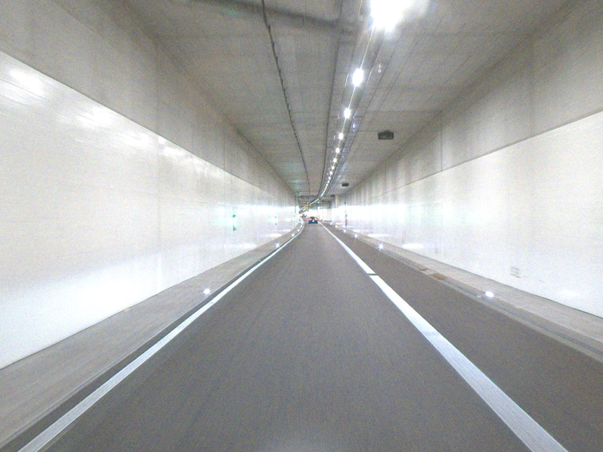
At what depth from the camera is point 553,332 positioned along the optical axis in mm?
9509

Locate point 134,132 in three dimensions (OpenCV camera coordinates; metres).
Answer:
(-2.87, -1.54, 11.81)

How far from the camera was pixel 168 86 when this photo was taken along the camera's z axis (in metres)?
14.5

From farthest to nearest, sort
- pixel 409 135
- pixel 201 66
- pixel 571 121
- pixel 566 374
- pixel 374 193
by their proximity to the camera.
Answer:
pixel 374 193
pixel 409 135
pixel 201 66
pixel 571 121
pixel 566 374

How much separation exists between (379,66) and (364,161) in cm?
2799

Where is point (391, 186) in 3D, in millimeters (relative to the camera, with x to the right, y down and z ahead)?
(5310, -2251, 40167)

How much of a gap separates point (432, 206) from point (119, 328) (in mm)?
17896

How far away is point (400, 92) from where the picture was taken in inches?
776

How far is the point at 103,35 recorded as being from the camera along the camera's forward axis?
33.2 ft

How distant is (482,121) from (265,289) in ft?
23.9

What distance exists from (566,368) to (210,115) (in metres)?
15.2

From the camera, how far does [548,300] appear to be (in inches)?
495

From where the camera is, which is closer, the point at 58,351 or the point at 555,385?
the point at 555,385

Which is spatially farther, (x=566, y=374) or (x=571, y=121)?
(x=571, y=121)

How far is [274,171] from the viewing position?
5047 centimetres

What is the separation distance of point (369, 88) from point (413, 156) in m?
12.8

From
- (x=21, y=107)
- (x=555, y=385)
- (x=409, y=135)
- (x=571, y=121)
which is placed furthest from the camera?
(x=409, y=135)

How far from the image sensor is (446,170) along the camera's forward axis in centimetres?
2274

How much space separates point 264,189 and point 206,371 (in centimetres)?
3338

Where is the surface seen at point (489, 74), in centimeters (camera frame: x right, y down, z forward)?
(470, -361, 1692)

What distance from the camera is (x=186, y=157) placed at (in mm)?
16479

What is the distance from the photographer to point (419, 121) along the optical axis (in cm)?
2574

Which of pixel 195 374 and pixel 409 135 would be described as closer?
pixel 195 374
